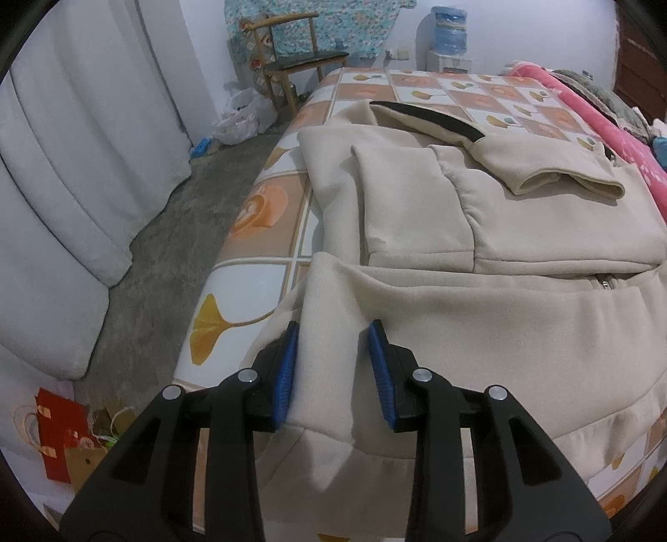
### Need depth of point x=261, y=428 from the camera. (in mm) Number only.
64

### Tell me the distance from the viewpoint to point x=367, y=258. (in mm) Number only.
141

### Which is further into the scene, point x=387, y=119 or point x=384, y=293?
point x=387, y=119

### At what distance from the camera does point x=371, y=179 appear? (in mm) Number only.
161

